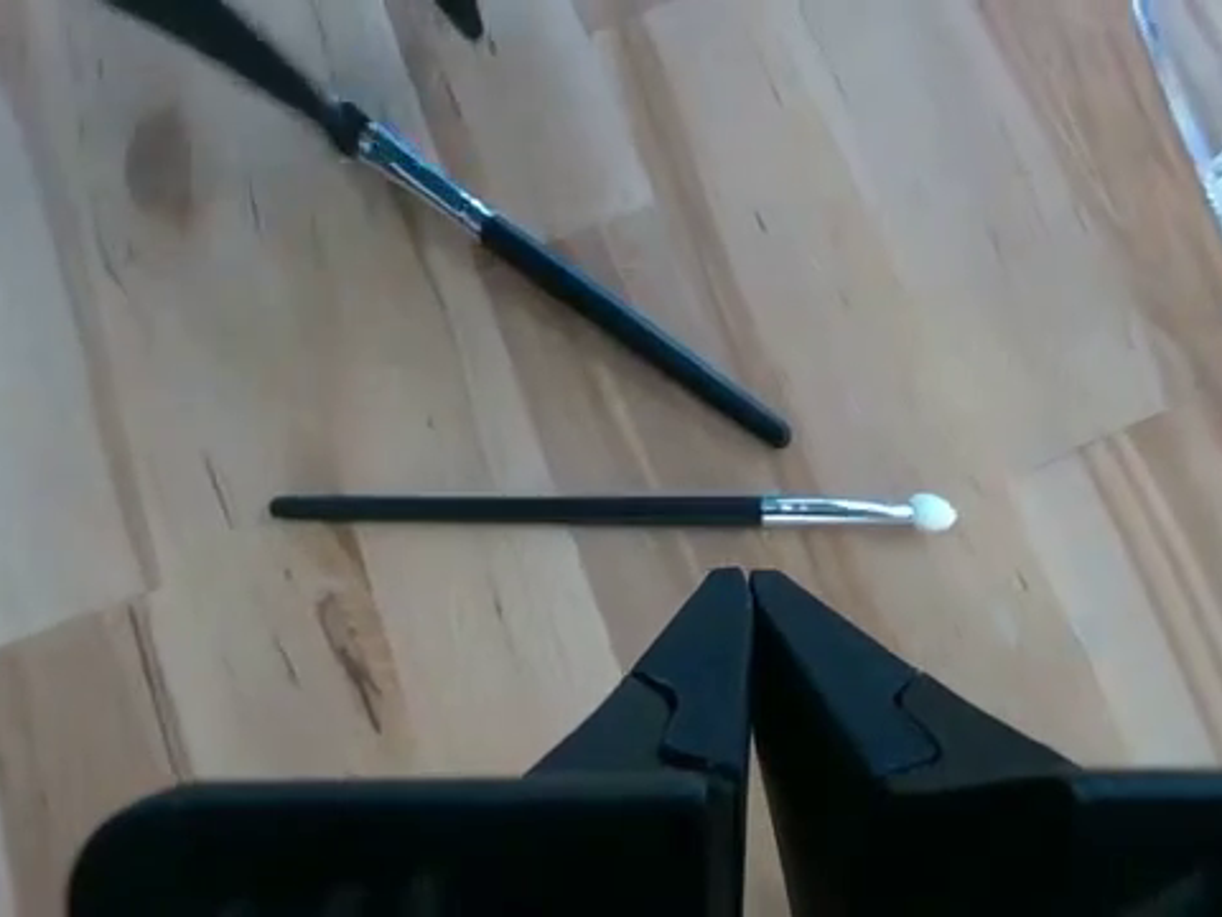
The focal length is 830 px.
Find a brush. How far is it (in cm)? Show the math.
Pixel: (660, 510)
Edges: (271, 513), (955, 513)
Size in pixels = 955 - 271 = 684 px
Physical size ~ 14.7 cm
Distance from the camera = focal length * physical size / size in pixels = 830 * 14.7 / 684 = 17.8 cm
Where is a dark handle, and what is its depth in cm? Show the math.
Pixel: (520, 250)
Edges: (485, 227), (790, 439)
Size in pixels = sqrt((790 - 485)**2 + (439 - 227)**2) = 371 px
Physical size ~ 8.6 cm
Distance from the camera = focal length * physical size / size in pixels = 830 * 8.6 / 371 = 19.2 cm
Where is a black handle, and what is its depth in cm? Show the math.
Pixel: (502, 510)
Edges: (271, 510), (759, 510)
Size in pixels = 759 - 271 = 488 px
Physical size ~ 10.6 cm
Distance from the camera = focal length * physical size / size in pixels = 830 * 10.6 / 488 = 18.0 cm
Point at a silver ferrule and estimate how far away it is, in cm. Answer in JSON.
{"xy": [390, 154], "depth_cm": 19.7}
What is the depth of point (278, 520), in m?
0.180
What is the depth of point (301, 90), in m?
0.170
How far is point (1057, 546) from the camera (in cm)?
16.8
